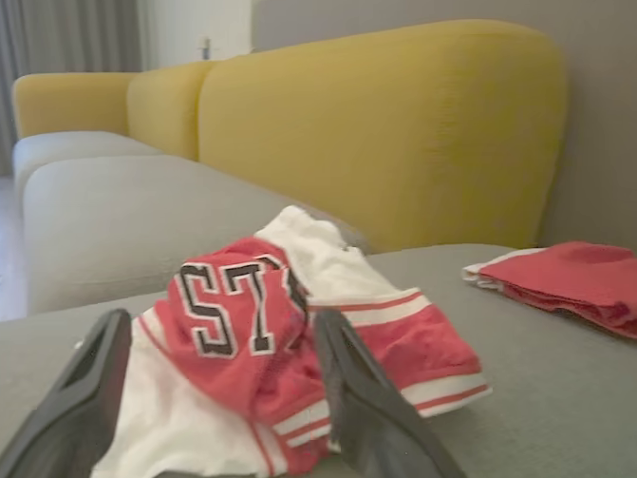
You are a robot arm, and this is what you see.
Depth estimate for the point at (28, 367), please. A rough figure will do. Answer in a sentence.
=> The distance from the camera to the point at (28, 367) comes out to 293 millimetres.
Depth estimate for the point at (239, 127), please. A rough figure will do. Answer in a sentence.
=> The distance from the camera to the point at (239, 127) comes out to 1373 millimetres.
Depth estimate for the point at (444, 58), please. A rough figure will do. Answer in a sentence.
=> The distance from the camera to the point at (444, 58) comes out to 792 millimetres.
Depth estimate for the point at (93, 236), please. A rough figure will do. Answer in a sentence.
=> The distance from the camera to the point at (93, 236) comes out to 670 millimetres.
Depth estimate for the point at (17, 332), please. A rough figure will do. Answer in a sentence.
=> The distance from the camera to the point at (17, 332) comes out to 344 millimetres.
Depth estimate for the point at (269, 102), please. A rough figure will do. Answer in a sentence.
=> The distance from the camera to the point at (269, 102) comes out to 1211 millimetres.
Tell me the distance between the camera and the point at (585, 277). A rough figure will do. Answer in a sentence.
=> The picture puts the point at (585, 277) at a depth of 457 millimetres.
